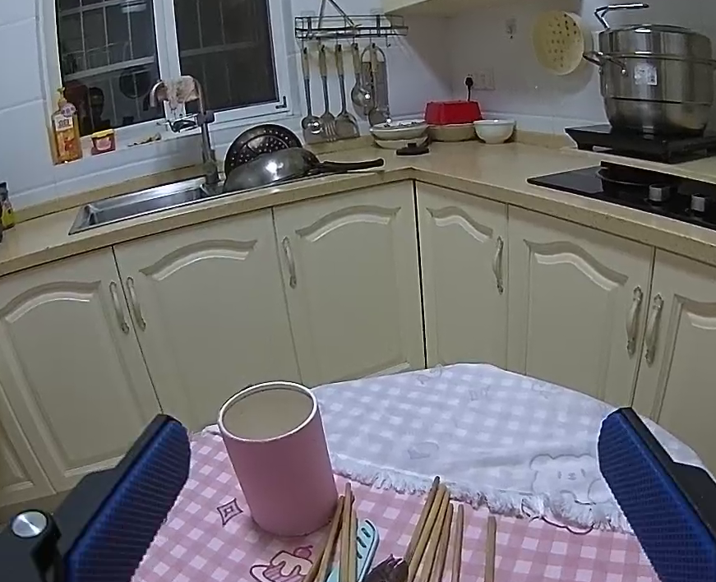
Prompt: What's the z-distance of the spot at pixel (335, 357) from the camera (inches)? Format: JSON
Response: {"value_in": 61.4}

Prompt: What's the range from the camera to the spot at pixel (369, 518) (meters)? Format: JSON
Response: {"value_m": 0.410}

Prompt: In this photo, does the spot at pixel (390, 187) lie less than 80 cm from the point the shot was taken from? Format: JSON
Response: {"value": false}

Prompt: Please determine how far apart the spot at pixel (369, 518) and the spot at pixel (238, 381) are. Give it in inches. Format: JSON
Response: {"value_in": 42.7}

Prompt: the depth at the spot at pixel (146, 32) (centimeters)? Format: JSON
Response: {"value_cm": 157.0}

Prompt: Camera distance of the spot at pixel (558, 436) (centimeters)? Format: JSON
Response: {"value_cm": 46.5}

